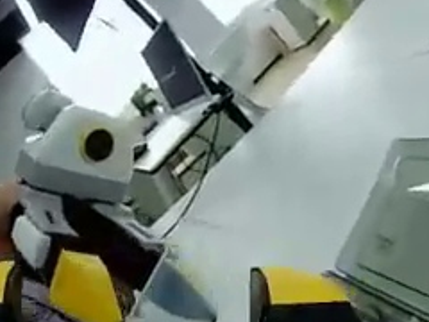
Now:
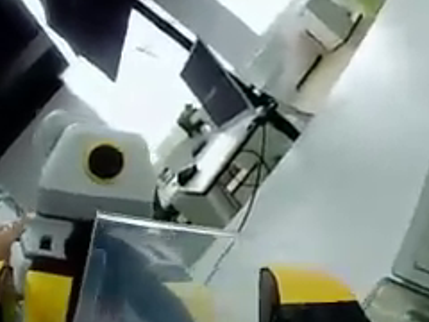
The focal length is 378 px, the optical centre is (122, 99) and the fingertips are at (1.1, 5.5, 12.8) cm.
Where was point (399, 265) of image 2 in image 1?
[342, 261]
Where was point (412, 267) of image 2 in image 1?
[354, 264]
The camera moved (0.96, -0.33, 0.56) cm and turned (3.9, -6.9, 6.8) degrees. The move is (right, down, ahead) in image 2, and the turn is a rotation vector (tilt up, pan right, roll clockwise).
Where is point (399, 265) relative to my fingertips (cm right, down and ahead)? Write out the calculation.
In image 1: (342, 261)
Lens distortion: too large to triangulate
Estimated depth: about 20.4 cm
Right of the camera: about 20.5 cm
Down from the camera: about 12.3 cm
Offset = (right, down, depth) - fingertips = (20.5, 12.3, 20.4) - (1.1, 5.5, 12.8) = (19.4, 6.8, 7.6) cm
If I closed now, would that point be between the fingertips? no
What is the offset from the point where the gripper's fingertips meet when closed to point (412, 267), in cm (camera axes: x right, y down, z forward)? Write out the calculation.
In image 1: (354, 264)
Lens distortion: too large to triangulate
Estimated depth: about 19.3 cm
Right of the camera: about 20.9 cm
Down from the camera: about 12.1 cm
Offset = (right, down, depth) - fingertips = (20.9, 12.1, 19.3) - (1.1, 5.5, 12.8) = (19.8, 6.6, 6.5) cm
If I closed now, would that point be between the fingertips? no
